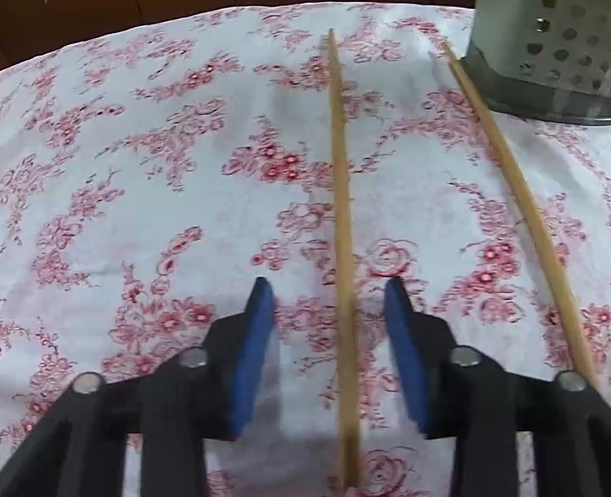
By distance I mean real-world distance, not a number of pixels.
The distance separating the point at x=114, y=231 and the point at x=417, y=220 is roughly 13.5 cm.
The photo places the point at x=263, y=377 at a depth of 12.0 cm.
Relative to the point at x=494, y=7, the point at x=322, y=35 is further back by 8.5 cm.
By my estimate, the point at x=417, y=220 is 14.9 cm from the camera.
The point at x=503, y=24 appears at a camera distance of 14.8 cm.
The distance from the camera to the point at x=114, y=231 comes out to 15.4 cm.
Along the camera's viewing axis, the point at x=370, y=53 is 22.0 cm out.
